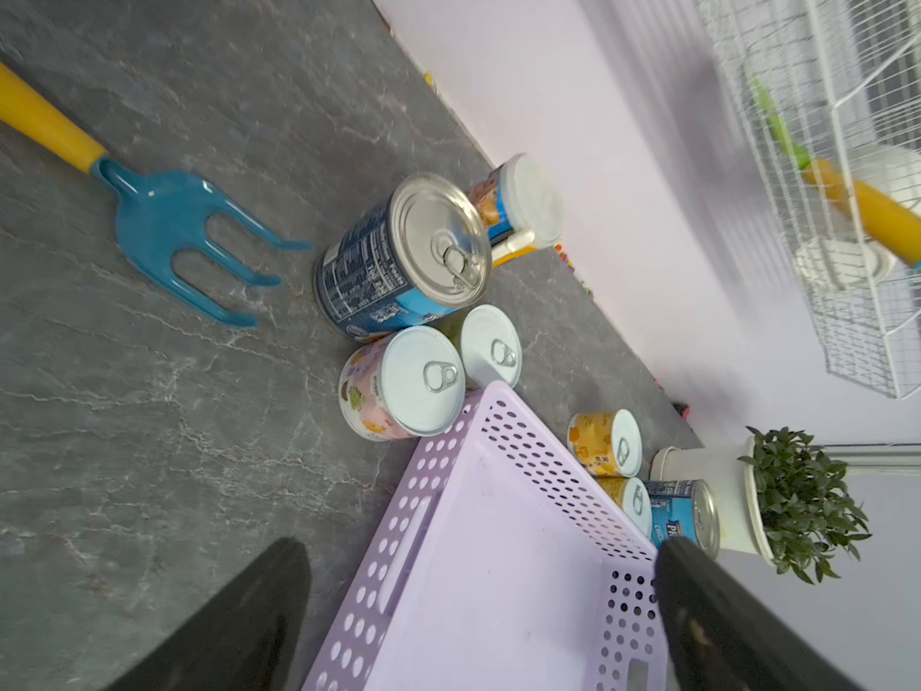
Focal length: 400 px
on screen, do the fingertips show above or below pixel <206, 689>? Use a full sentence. The fingertips appear above pixel <206, 689> in the frame.
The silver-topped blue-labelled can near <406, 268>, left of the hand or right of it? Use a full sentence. Compared with the jaws, the silver-topped blue-labelled can near <406, 268> is off to the left.
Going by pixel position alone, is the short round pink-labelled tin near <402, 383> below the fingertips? No.
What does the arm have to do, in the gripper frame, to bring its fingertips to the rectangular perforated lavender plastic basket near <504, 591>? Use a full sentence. Using the gripper's own axes, the move from the fingertips to the rectangular perforated lavender plastic basket near <504, 591> is 1 inch to the right, 11 inches down and 7 inches forward.
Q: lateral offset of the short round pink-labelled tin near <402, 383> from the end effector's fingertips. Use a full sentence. Measured sideways from the fingers, the position of the short round pink-labelled tin near <402, 383> is 2 inches to the left.
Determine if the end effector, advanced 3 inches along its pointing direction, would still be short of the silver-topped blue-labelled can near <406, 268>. yes
